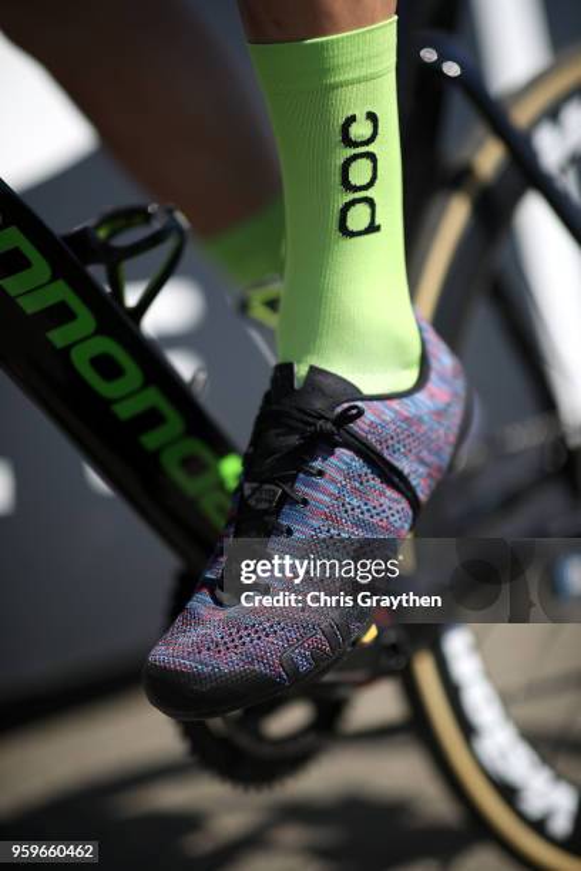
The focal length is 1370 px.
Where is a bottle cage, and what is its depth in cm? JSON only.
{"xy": [120, 252], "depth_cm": 81.9}
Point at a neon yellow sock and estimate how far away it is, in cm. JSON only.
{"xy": [342, 207], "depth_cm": 72.6}
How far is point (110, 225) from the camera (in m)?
0.870
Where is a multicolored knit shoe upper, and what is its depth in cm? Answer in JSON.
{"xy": [299, 508], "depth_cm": 72.3}
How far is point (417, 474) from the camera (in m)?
0.769
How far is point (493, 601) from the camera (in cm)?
88.8
